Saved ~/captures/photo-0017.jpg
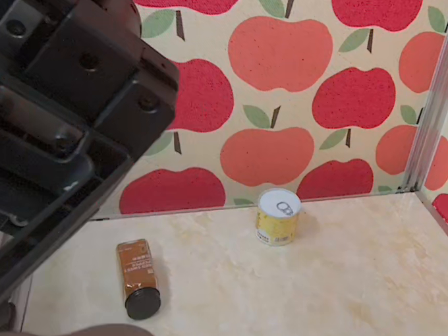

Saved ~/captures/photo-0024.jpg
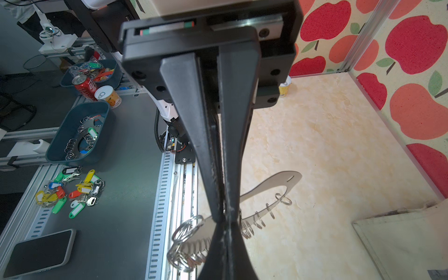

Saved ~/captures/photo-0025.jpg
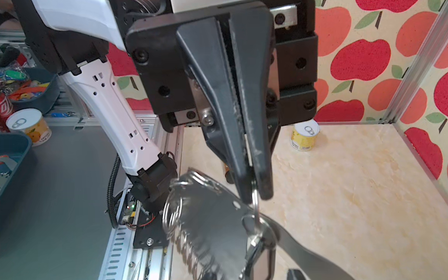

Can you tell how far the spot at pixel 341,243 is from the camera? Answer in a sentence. I'd estimate 56.4 cm.
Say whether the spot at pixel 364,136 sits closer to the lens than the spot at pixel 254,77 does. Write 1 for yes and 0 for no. 0
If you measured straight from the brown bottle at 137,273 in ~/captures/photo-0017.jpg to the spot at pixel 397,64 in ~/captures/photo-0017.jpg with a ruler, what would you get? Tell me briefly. Around 58.0 cm, point to point.
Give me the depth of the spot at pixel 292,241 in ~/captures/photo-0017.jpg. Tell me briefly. Around 79.7 cm.
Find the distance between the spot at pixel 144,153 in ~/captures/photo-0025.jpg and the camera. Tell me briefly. Maybe 50.5 cm.
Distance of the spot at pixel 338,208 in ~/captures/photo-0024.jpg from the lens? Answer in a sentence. Its depth is about 45.4 cm.
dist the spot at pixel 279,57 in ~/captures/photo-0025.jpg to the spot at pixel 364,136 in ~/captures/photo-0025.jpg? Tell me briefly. Approximately 78.0 cm.
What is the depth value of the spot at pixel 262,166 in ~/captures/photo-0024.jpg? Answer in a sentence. The depth is 53.1 cm.
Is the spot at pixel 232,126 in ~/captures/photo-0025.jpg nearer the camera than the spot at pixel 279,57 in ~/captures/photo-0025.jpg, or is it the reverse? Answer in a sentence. I'd say the spot at pixel 232,126 in ~/captures/photo-0025.jpg.
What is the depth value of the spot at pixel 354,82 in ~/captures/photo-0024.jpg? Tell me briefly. Looks like 70.1 cm.
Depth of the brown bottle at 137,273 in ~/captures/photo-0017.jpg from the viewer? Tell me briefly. 67.8 cm or so.
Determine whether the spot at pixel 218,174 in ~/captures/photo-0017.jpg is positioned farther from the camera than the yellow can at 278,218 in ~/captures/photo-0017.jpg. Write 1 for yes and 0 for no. 1
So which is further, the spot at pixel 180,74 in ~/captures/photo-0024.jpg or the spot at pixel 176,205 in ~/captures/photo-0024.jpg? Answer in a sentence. The spot at pixel 176,205 in ~/captures/photo-0024.jpg is more distant.
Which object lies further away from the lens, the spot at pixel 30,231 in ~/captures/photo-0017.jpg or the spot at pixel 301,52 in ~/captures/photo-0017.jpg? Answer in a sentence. That's the spot at pixel 301,52 in ~/captures/photo-0017.jpg.
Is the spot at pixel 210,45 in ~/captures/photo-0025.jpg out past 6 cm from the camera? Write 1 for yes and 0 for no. 1
